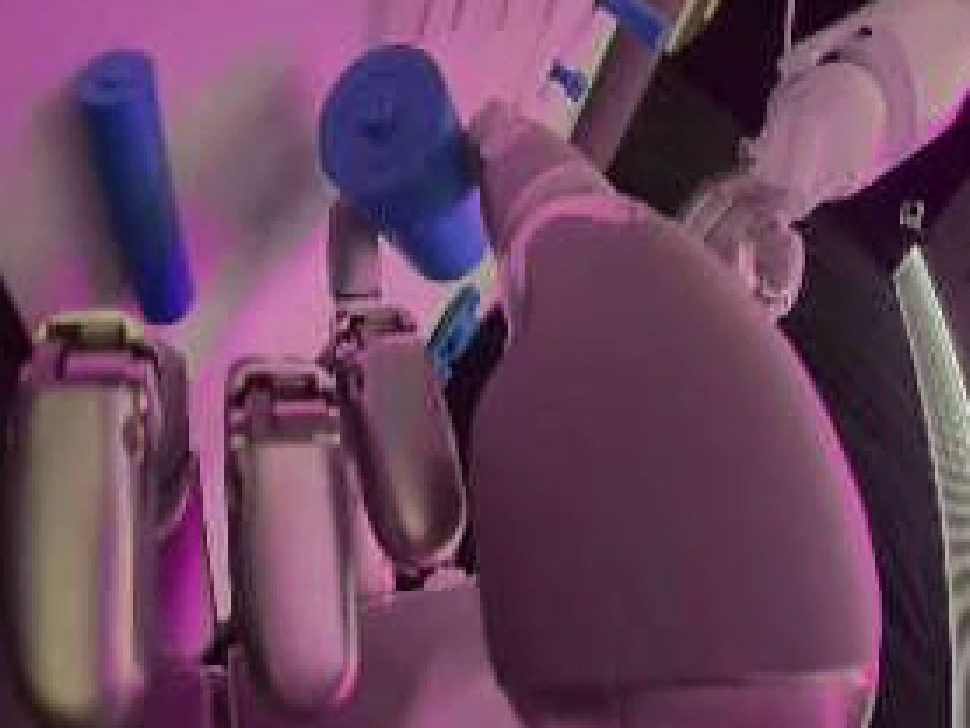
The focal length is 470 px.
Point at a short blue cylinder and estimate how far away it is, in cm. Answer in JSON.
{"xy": [113, 92], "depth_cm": 6.2}
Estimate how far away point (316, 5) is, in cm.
10.5
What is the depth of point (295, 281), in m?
0.16
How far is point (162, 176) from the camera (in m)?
0.08
